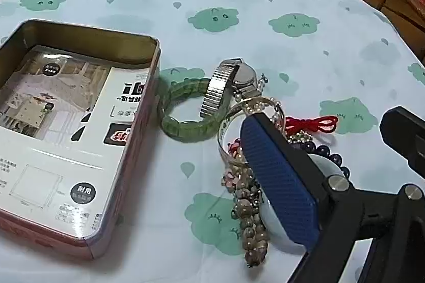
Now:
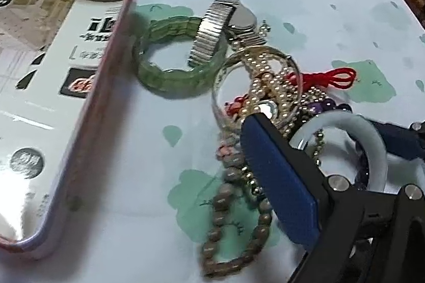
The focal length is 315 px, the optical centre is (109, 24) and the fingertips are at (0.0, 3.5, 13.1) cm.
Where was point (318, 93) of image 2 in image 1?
[305, 136]
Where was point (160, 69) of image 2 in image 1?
[178, 122]
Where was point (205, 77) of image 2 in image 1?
[212, 125]
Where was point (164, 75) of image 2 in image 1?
[180, 125]
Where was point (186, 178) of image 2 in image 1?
[198, 199]
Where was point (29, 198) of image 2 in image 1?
[85, 217]
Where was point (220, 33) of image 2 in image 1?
[224, 89]
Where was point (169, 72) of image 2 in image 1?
[184, 123]
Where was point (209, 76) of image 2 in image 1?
[215, 124]
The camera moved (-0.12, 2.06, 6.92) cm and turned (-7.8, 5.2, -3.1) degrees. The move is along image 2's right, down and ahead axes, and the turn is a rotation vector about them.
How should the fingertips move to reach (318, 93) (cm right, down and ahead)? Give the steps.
Same point in image 1: (305, 136)
Lens distortion: noticeable, but triangulation still works here
With the camera's turn undone = (305, 136) rotated by (7.8, -5.2, 3.1) degrees = (256, 94)
Parallax in x = 256 - 318 = -62 px
Pixels from centre = 256 - 109 = 147 px
Depth = (focal length · move right - pixels from centre · move ahead) / parallax = (315 · (-0.12) - 147 · 6.92) / (-62) = (-37.8 - 1017.24) / (-62) = -1055.04 / (-62) = 17.0 cm
Right of the camera ≈ 13.7 cm
Down from the camera ≈ 4.6 cm
From the fingertips = (right, down, depth) - fingertips = (13.7, 4.6, 17.0) - (0.0, 3.5, 13.1) = (13.7, 1.1, 3.9) cm
Between the fingers? no
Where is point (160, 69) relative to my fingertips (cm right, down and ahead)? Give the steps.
Same point in image 1: (178, 122)
Lens distortion: too large to triangulate
Depth ≈ 19.4 cm
Right of the camera = (x - centre x) · depth / focal length = (160 - 109) · 19.4 / 315 = 3.1 cm
Down from the camera = (y - centre y) · depth / focal length = (69 - 24) · 19.4 / 315 = 2.8 cm
From the fingertips = (right, down, depth) - fingertips = (3.1, 2.8, 19.4) - (0.0, 3.5, 13.1) = (3.1, -0.7, 6.3) cm
Between the fingers? no
